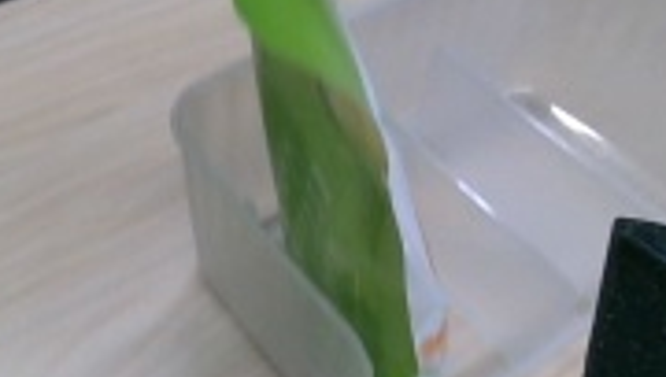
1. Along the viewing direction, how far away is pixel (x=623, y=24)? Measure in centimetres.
39.5 cm
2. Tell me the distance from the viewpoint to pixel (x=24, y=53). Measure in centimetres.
43.1 cm
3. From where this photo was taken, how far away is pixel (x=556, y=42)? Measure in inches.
16.5 in
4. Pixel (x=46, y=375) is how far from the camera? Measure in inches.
12.1 in
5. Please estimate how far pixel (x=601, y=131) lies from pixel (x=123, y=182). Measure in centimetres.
23.5 cm
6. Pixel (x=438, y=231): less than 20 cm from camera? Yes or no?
no
